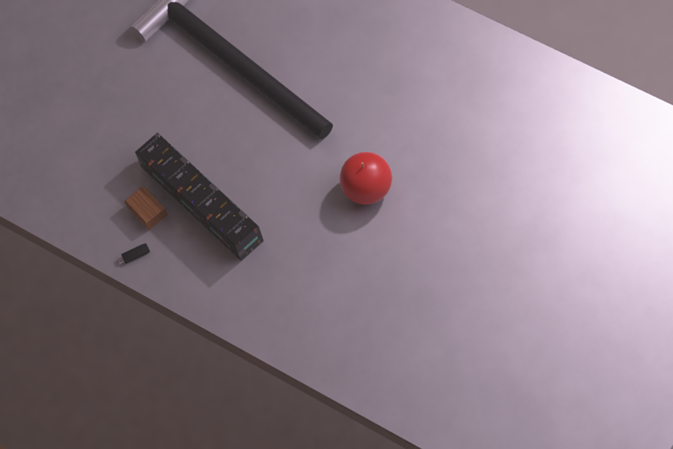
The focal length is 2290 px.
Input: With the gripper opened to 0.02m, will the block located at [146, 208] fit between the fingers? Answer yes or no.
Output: no
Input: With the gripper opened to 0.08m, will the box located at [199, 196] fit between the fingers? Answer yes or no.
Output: yes
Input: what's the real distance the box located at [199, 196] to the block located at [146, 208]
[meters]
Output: 0.07m
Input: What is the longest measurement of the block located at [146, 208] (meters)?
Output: 0.05m
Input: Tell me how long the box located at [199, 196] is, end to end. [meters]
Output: 0.20m
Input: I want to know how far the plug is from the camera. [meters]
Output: 2.83m
